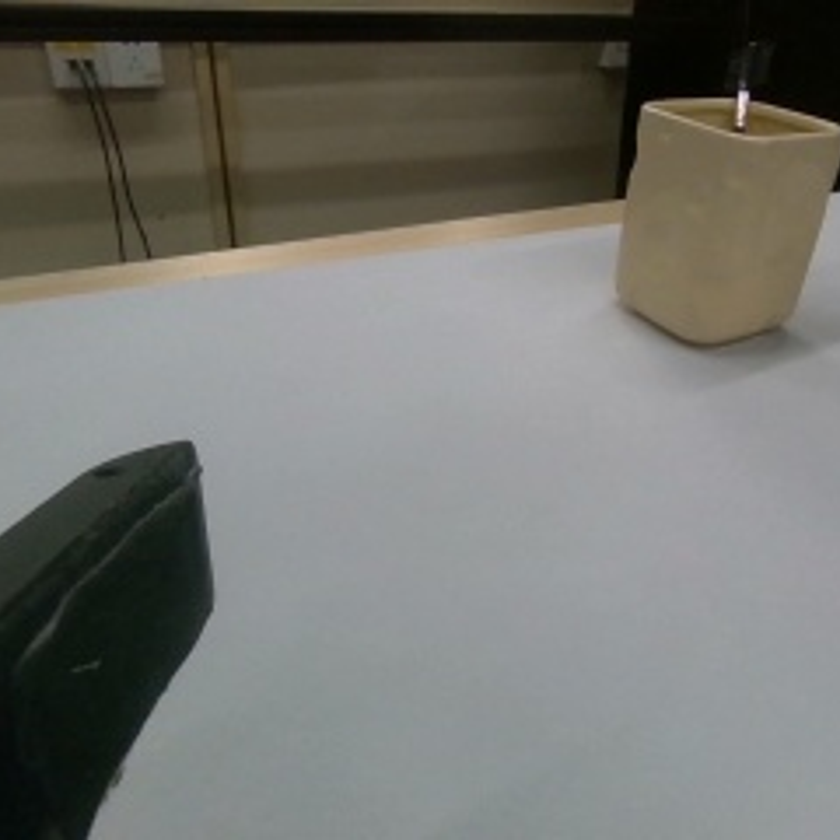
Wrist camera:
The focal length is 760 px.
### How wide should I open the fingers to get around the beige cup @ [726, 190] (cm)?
About 9.7 cm.

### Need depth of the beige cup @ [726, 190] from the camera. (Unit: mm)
About 350 mm.

